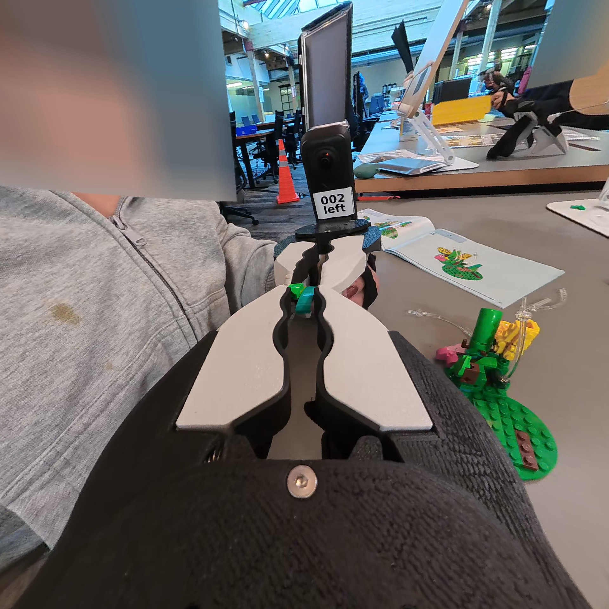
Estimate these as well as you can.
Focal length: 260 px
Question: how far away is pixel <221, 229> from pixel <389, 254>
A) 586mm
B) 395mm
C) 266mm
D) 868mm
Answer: C

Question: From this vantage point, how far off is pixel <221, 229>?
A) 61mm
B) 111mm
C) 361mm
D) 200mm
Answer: C

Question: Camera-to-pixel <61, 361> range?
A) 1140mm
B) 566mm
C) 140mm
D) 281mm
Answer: C

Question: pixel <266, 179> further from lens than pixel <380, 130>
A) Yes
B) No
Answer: A

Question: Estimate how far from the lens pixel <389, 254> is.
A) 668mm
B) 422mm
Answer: B

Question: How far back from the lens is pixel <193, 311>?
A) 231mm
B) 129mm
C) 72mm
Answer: A

